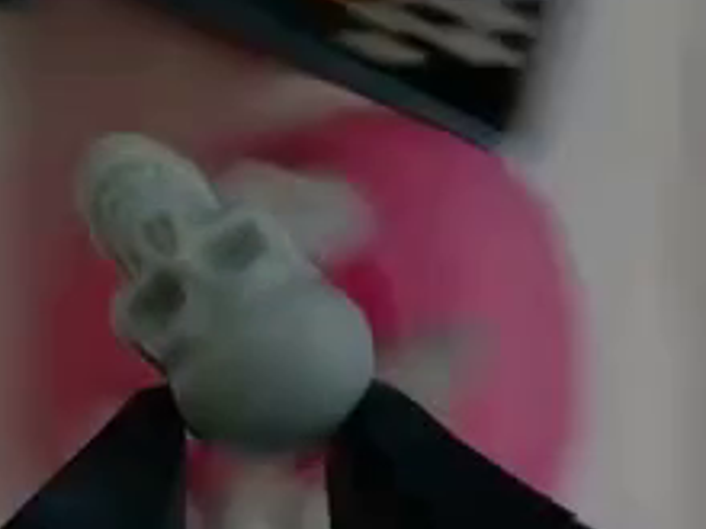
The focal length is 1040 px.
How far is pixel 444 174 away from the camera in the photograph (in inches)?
8.86

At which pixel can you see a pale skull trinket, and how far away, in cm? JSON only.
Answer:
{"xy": [223, 315], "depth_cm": 9.9}

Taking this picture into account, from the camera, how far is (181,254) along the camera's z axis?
10.2 cm

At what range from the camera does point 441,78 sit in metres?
0.202

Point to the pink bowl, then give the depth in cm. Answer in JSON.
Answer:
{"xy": [479, 408], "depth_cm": 23.0}

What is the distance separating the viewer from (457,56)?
0.210 metres

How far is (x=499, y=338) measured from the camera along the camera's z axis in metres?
0.231

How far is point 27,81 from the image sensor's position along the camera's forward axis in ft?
0.644

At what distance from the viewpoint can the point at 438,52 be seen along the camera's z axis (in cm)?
21.0

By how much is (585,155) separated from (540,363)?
0.269ft

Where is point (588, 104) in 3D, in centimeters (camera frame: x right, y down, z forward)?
(6.1, -4.3, 29.5)

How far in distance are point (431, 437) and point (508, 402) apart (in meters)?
0.141

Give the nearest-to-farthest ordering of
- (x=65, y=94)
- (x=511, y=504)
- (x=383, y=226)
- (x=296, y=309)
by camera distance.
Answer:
(x=511, y=504) → (x=296, y=309) → (x=65, y=94) → (x=383, y=226)

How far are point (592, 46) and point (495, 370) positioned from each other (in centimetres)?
10.7

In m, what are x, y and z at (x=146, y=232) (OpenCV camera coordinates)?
(-0.021, -0.003, 0.103)

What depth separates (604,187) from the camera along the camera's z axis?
302mm

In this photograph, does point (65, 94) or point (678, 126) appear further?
point (678, 126)

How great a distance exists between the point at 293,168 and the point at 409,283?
0.113 ft

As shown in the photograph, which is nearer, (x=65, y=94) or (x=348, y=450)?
(x=348, y=450)
